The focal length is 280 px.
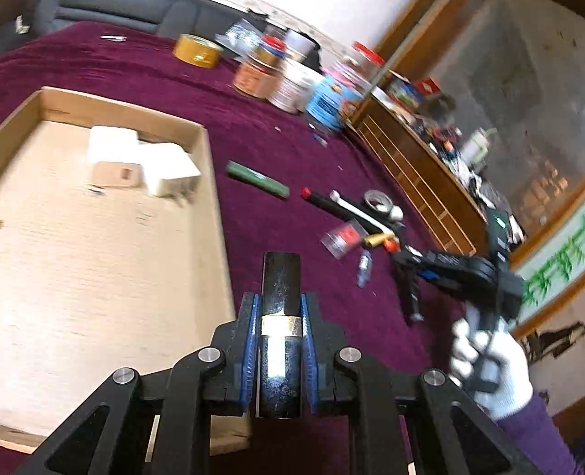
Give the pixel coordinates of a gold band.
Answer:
(281,326)

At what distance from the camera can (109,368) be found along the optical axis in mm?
122

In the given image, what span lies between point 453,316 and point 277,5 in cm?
180.1

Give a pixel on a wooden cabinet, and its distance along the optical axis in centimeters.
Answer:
[421,168], 110.8 centimeters

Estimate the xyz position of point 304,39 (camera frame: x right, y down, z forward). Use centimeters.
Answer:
(3.6, -47.2, 54.5)

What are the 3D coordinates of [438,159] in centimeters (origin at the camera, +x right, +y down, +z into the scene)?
(62.3, -32.4, 104.0)

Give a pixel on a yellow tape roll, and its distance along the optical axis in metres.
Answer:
[197,51], 0.480 metres

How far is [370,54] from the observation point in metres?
0.479

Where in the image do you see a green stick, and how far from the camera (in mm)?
(259,180), 319 mm

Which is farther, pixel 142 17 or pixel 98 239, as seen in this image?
pixel 142 17

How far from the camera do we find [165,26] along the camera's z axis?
0.994 metres

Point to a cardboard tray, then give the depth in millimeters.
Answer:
(212, 186), 222 millimeters

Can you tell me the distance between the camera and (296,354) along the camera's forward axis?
0.103m

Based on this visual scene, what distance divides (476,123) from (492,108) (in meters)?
0.125

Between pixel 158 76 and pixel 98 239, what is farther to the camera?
pixel 158 76

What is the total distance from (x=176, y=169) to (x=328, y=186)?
0.852ft

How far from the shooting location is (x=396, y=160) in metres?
1.223

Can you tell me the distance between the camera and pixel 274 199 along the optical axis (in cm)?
33.0

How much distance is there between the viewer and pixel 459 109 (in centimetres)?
117.5

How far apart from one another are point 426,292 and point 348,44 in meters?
1.888

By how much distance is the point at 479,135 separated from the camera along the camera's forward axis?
1.051 m

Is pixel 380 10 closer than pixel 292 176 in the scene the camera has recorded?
No
